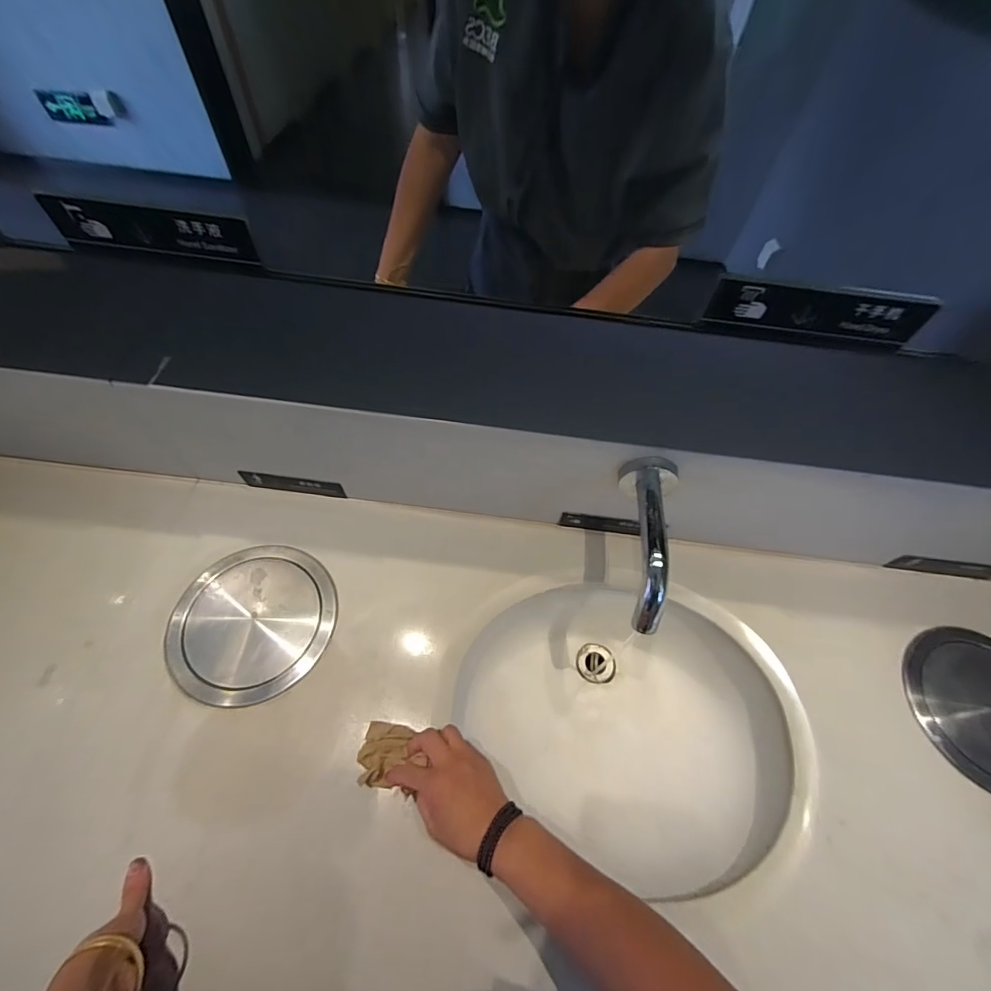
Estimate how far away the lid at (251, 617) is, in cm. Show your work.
Opposite edges: (166, 627), (335, 626)
Actual size: about 21.5 cm
Apparent size = sqrt((335 - 166)^2 + (627 - 626)^2) = 169 px
Focal length: about 450 px
Distance from the camera = focal length * actual size / apparent size = 450 * 21.5 / 169 = 57.2 cm
